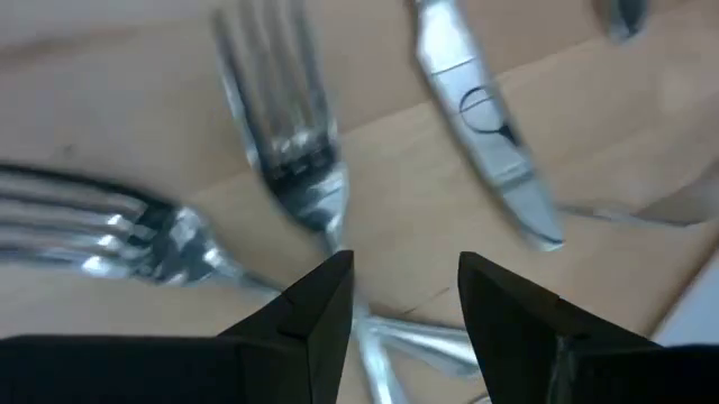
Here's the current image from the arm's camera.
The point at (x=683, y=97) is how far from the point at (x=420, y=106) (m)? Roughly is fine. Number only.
0.14
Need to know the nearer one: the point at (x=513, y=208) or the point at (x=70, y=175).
point at (x=70, y=175)
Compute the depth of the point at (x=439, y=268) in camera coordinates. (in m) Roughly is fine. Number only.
0.15
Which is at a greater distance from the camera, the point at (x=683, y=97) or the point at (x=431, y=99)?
point at (x=683, y=97)
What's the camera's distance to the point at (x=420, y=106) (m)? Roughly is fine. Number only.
0.13
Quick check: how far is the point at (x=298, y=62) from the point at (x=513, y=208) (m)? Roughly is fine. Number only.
0.10
